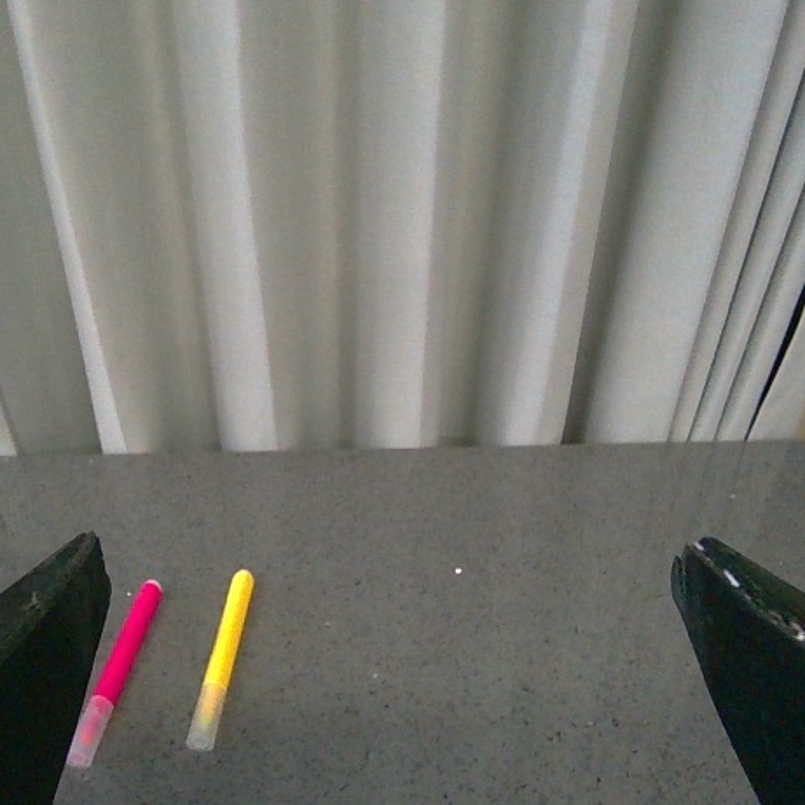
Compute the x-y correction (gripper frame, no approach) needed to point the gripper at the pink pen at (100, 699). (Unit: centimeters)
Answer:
Left 13.9 cm and down 28.3 cm.
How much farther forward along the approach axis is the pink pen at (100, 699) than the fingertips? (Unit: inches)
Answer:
7.3 in.
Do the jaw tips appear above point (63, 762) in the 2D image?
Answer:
Yes.
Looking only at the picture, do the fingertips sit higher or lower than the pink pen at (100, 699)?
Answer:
Higher.
